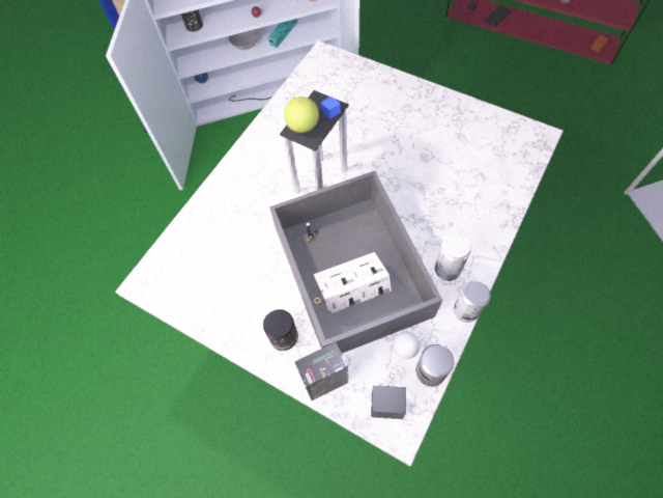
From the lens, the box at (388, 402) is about 1.092m away.
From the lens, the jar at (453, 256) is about 1.185m away.
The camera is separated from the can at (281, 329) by 1.148m.
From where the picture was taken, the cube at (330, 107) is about 1.203m away.
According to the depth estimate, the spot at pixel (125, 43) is 1.696m from the camera.
